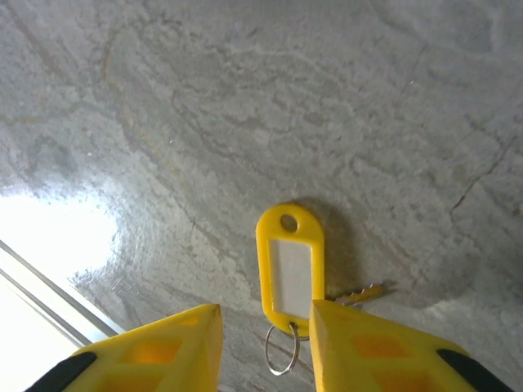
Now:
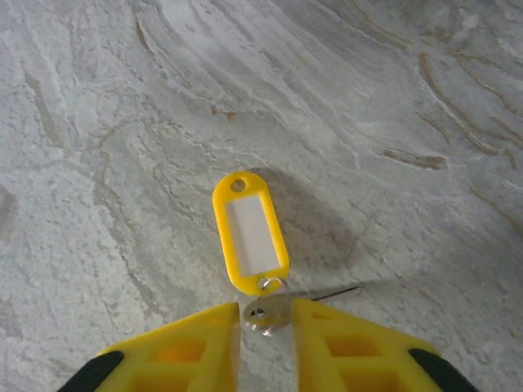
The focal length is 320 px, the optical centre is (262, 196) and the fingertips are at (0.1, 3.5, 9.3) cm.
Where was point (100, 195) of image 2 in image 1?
[132, 139]
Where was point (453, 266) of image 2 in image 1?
out of view
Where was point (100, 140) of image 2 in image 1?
[101, 68]
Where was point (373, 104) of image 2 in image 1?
out of view
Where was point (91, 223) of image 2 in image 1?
[138, 171]
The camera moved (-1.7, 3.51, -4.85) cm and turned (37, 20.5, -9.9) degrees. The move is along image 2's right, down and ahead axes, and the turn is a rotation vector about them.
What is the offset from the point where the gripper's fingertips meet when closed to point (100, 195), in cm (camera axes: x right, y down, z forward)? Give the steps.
Same point in image 1: (132, 139)
Lens distortion: small
With the camera's turn undone = (132, 139) rotated by (-37, -20.5, 9.9) degrees = (-60, 329)
Disparity in x = -60 − 100 = -160 px
Pixels from centre = -60 − 262 = -322 px
Depth = (focal length × move right − pixels from centre × move ahead) ÷ disparity = (320 × (-1.7) − (-322) × (-4.85)) ÷ (-160) = (-544 − 1561.7) ÷ (-160) = -2105.7 ÷ (-160) = 13.2 cm
Right of the camera = (x − centre x) × depth ÷ focal length = (100 − 262) × 13.2 ÷ 320 = -6.7 cm
Down from the camera = (y − centre y) × depth ÷ focal length = (195 − 196) × 13.2 ÷ 320 = 0.0 cm
Offset = (right, down, depth) − fingertips = (-6.7, 0.0, 13.2) − (0.1, 3.5, 9.3) = (-6.8, -3.5, 3.9) cm
Would closing now pinch that exact spot? no
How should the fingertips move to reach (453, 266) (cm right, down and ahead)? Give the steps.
Same point in image 1: out of view, so can't triangulate
Depth by eye ≈ 11.3 cm
Right of the camera = (x − centre x) × depth ÷ focal length = (453 − 262) × 11.3 ÷ 320 = 6.7 cm
Down from the camera = (y − centre y) × depth ÷ focal length = (266 − 196) × 11.3 ÷ 320 = 2.5 cm
Offset = (right, down, depth) − fingertips = (6.7, 2.5, 11.3) − (0.1, 3.5, 9.3) = (6.6, -1.0, 2.0) cm
Would closing now pinch that exact spot? no
